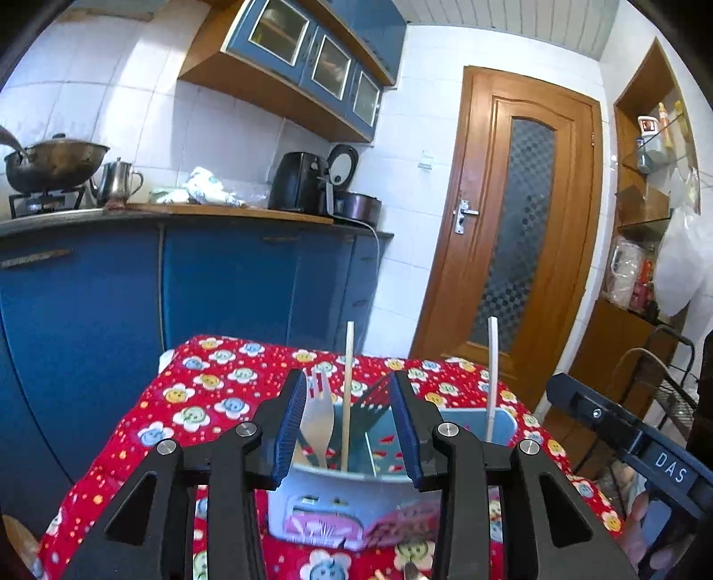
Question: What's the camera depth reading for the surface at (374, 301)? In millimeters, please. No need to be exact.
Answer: 1636 millimetres

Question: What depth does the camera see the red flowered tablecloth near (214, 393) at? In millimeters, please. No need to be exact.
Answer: 303 millimetres

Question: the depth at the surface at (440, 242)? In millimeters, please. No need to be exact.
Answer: 1373 millimetres

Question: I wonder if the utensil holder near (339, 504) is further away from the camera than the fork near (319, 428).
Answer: no

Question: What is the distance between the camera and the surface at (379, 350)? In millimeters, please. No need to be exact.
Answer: 1679 millimetres

